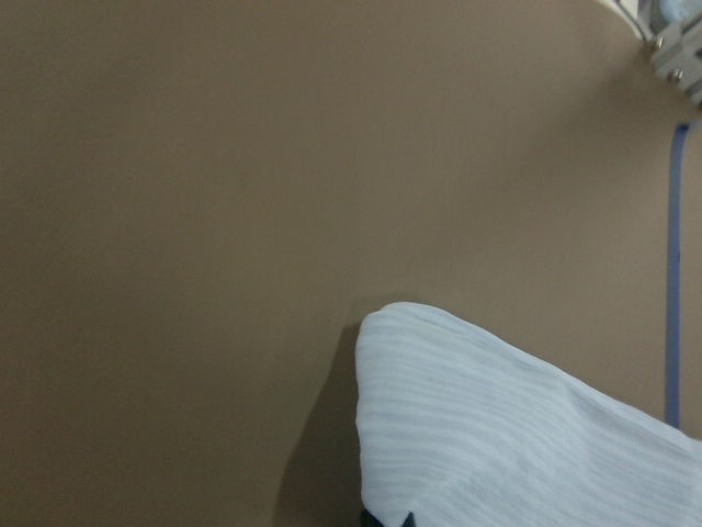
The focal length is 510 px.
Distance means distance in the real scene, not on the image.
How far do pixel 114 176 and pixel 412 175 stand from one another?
126mm

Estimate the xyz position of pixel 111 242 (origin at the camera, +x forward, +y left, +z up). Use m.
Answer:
(0.172, 0.081, 0.008)

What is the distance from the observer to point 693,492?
236 millimetres

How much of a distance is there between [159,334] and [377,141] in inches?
5.09

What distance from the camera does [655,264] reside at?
0.940 feet

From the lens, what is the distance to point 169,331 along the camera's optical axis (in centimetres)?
16.9

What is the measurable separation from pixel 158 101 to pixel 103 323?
0.089 m

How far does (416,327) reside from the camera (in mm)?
199

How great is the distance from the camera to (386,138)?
0.238 metres

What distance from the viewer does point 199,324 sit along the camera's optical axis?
0.174 metres

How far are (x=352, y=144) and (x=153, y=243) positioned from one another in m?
0.098

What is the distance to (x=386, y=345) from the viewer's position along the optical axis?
0.630ft

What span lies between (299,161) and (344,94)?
0.153ft

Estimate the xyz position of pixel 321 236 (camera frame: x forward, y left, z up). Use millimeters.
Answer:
(206, 12, 12)

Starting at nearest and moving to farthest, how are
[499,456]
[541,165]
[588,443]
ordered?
[499,456] → [588,443] → [541,165]

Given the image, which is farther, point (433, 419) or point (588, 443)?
point (588, 443)

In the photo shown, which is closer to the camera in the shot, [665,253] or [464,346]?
[464,346]

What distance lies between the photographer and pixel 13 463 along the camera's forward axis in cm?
14.0

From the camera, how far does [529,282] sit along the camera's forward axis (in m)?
0.243

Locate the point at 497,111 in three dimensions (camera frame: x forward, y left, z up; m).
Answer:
(0.278, -0.079, 0.084)

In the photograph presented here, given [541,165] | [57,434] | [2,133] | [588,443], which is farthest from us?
[541,165]

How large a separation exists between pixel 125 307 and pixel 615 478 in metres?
0.209
